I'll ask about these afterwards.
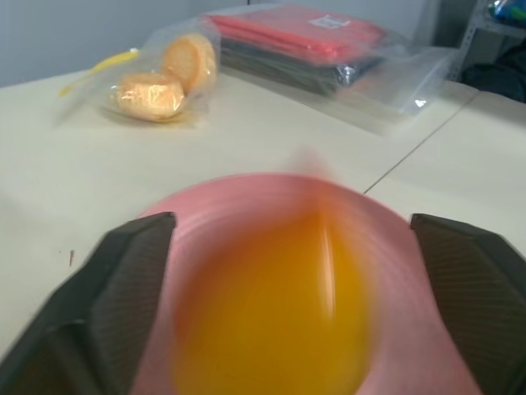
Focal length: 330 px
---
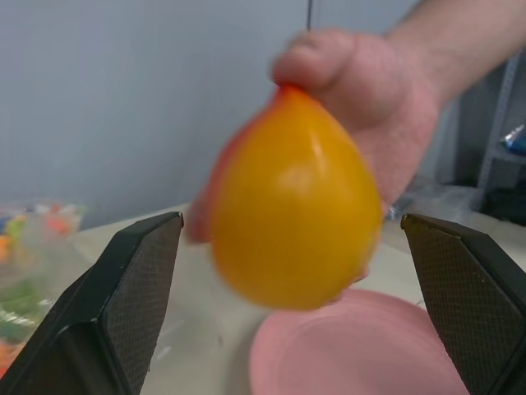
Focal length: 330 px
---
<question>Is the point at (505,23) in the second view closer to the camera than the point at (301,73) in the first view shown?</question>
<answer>yes</answer>
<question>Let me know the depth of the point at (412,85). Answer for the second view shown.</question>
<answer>17.3 centimetres</answer>
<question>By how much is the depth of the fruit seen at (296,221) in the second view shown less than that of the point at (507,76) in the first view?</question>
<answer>79.0 centimetres</answer>
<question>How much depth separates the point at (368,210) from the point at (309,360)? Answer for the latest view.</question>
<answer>17.0 centimetres</answer>
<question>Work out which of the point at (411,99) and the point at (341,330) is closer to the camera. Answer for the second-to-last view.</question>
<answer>the point at (341,330)</answer>
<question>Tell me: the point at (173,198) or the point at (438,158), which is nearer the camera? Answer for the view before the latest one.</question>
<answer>the point at (173,198)</answer>
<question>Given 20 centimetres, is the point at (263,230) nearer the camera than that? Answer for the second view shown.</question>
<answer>yes</answer>
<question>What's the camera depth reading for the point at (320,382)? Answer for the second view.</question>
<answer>25.6 centimetres</answer>
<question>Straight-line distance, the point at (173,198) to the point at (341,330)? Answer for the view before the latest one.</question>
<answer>13.1 centimetres</answer>
